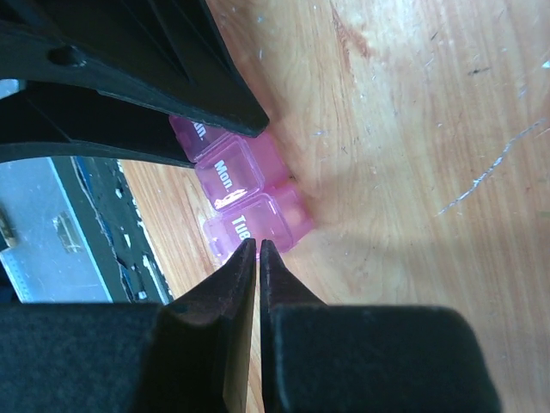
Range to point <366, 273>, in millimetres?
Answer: 157mm.
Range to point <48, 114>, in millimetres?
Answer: 141mm.
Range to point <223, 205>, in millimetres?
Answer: 164mm.
